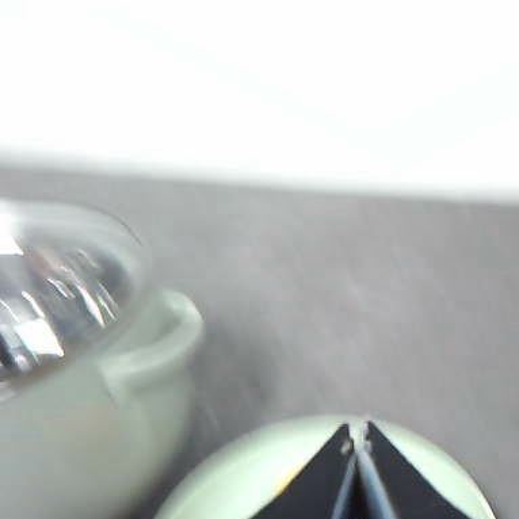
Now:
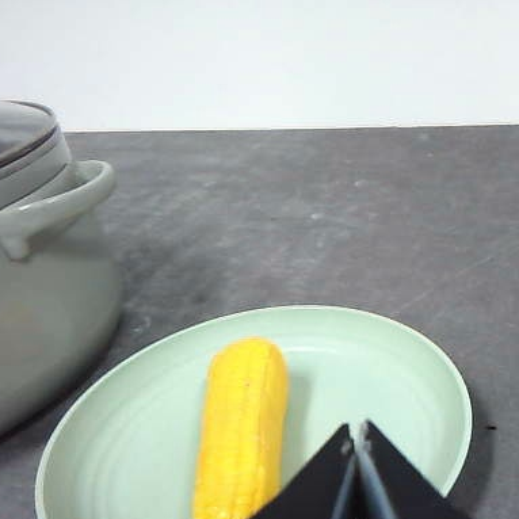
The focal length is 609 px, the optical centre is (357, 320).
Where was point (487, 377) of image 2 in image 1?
out of view
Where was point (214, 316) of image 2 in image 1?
[270, 416]
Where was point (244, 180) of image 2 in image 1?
[290, 243]
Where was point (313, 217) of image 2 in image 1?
[357, 295]
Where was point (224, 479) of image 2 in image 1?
out of view
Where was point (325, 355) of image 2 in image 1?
hidden
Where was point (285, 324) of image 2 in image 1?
hidden
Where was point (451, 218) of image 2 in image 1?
[487, 306]
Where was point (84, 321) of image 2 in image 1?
[169, 441]
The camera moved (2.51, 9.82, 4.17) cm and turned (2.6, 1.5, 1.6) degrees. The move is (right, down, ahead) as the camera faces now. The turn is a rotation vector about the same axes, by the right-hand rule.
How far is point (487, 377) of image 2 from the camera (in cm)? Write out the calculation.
Match in image 1: out of view, so can't triangulate
Depth by eye ~ 34.5 cm
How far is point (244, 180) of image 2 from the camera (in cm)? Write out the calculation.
Match in image 1: (290, 243)
Lens distortion: small
Without the rotation = (290, 243) rotated by (-2.6, -1.5, -1.6) degrees = (272, 273)
Shift in y = 273 - 180 = 93 px
Pixels from centre = 273 - 320 = -47 px
Depth = (focal length * move down - pixels from centre * move ahead) / shift = (609 * 9.82 - (-47) * 4.17) / 93 = (5980.38 - (-195.99)) / 93 = 6176.37 / 93 = 66.4 cm
